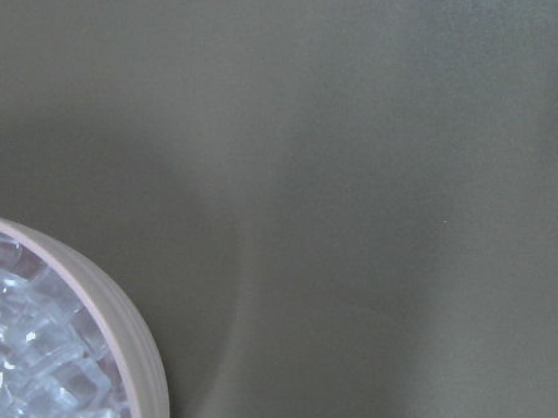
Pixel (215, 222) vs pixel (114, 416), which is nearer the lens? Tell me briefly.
Should be pixel (114, 416).
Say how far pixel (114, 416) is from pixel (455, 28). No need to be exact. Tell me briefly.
Approximately 25 centimeters.
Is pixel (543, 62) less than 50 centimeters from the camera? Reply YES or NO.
YES
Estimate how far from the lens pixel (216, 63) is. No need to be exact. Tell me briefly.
Pixel (216, 63) sits about 32 centimeters away.
